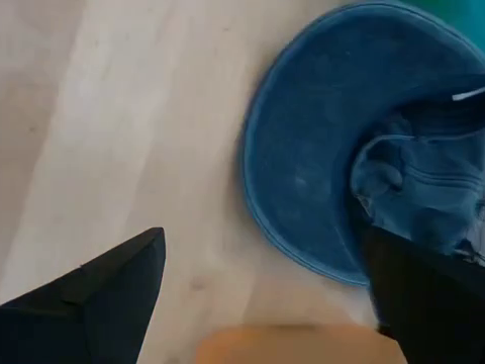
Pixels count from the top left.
My fingers vs the far-middle hat at 340,152: how far apart, left to right in cm? Digits only. Count left as positive.
Answer:
-6.6
How far ahead, along the approach direction, is the far-middle hat at 340,152 from the gripper fingers in cm? Digits only.
Answer:
12.5
